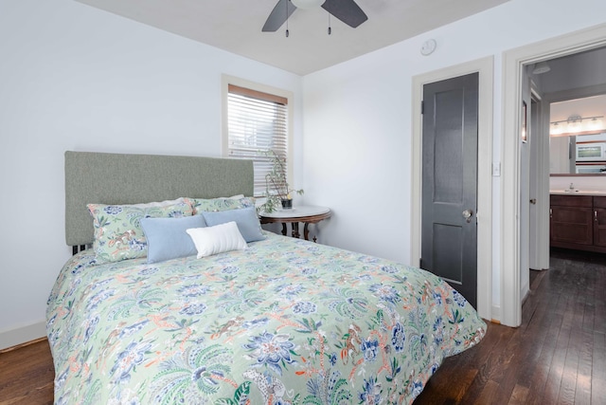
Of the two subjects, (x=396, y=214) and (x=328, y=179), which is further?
(x=328, y=179)

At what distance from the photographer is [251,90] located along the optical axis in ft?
11.8

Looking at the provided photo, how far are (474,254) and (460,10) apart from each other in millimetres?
2027

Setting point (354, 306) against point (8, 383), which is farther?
point (8, 383)

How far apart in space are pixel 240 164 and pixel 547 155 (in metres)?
3.71

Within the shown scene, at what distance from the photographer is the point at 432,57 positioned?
2.88 metres

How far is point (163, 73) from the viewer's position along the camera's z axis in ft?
9.43

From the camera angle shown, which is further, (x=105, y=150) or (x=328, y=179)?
(x=328, y=179)

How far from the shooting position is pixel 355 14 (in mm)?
2084

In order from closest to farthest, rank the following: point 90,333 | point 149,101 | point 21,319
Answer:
point 90,333 → point 21,319 → point 149,101

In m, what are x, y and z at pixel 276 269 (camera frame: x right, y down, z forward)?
(-0.16, 0.41, 1.87)

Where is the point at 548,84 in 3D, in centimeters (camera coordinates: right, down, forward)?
(300, -143, 378)

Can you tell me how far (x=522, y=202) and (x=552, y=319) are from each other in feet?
3.38

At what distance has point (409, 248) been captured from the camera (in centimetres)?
316

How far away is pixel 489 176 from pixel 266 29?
2.12 m

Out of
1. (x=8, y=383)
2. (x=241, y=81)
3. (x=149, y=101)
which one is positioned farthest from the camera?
(x=241, y=81)

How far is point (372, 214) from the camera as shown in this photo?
348 cm

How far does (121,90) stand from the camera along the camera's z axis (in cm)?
264

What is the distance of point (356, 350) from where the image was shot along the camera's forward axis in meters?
1.22

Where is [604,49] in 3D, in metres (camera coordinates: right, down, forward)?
(3.04, -1.54, 3.13)

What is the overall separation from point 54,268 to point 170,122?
1545 mm

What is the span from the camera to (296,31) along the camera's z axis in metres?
2.85

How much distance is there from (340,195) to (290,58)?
1686 millimetres
